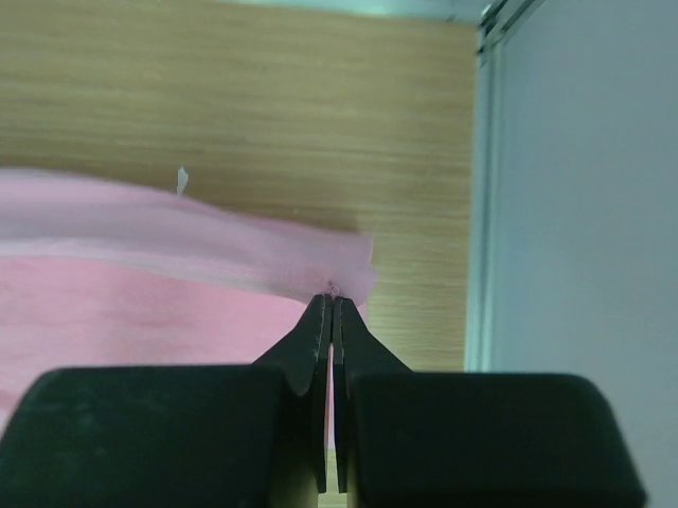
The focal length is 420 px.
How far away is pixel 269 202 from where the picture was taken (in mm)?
421

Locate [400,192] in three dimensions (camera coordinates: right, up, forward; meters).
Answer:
(0.063, 0.064, 0.435)

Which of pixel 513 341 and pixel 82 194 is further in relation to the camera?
pixel 513 341

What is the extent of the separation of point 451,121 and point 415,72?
0.06m

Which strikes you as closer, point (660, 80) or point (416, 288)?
point (660, 80)

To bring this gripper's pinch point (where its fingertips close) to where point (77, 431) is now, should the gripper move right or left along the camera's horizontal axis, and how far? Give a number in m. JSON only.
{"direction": "left", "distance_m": 0.017}

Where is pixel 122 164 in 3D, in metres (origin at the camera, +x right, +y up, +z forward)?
(-0.216, 0.088, 0.408)

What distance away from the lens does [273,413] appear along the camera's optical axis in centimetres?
3.8

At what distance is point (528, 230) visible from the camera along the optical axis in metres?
0.42

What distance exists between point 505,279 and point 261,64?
0.35 metres

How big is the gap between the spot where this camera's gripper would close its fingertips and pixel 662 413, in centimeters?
25.1

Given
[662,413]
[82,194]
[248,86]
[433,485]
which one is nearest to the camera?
[433,485]

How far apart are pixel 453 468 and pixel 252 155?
419mm

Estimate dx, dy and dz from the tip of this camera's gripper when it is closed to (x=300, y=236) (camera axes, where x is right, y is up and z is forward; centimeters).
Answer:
(-3.8, 3.5, 27.0)

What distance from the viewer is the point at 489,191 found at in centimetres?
48.4

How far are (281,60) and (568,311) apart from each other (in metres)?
0.37

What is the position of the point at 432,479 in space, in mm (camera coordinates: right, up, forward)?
(7, -16, 30)

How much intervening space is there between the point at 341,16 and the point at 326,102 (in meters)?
0.09

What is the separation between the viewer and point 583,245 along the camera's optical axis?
0.34m

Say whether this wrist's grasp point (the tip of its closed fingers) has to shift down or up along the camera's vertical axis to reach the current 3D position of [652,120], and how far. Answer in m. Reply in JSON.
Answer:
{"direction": "up", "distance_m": 0.109}

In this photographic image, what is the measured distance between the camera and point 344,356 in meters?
0.09

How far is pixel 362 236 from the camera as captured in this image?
1.406 ft

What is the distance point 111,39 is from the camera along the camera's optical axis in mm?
410

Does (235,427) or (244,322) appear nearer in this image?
(235,427)

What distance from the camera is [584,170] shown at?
0.34 m

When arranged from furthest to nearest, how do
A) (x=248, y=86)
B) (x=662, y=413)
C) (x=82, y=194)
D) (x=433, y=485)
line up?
(x=248, y=86) → (x=82, y=194) → (x=662, y=413) → (x=433, y=485)

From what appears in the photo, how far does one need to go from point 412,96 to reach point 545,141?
0.461 feet
